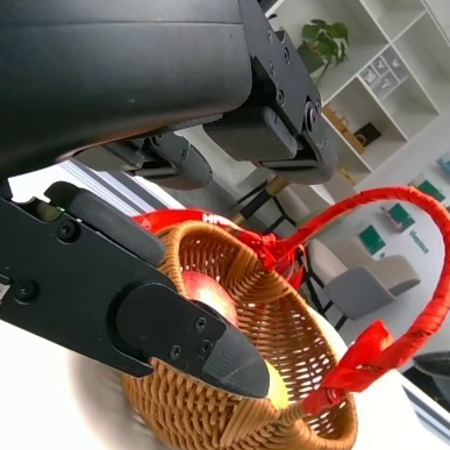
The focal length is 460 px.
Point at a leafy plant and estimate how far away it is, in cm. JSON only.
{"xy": [326, 43], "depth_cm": 358.8}
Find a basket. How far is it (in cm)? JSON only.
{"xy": [250, 442], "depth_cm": 24.2}
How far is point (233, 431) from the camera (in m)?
0.236
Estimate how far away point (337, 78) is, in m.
3.699
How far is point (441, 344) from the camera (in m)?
2.709
